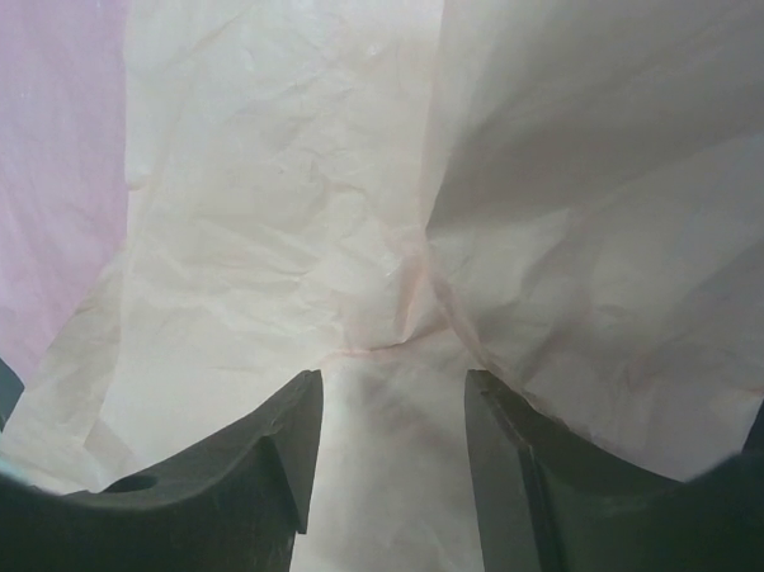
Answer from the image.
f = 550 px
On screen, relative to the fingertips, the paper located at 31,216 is higher.
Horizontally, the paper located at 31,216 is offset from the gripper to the left.
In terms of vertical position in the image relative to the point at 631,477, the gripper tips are further up.
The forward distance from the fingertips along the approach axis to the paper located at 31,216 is 0.16 metres.
